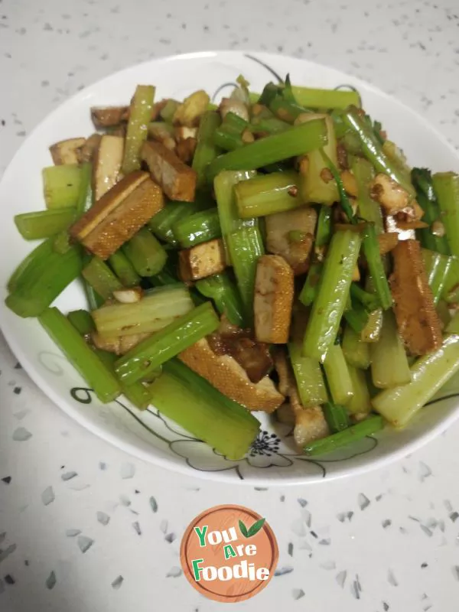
how long is the green celery piece at (x=239, y=237)

approximately 5.8 centimeters

how long is the browned tofu cube at (x=415, y=300)

approximately 4.4 centimeters

What is the distance between the camera and the green celery piece at (x=239, y=237)?

approximately 27.7 centimeters

Let's figure out how wide the green celery piece at (x=239, y=237) is.

approximately 1.4 centimeters

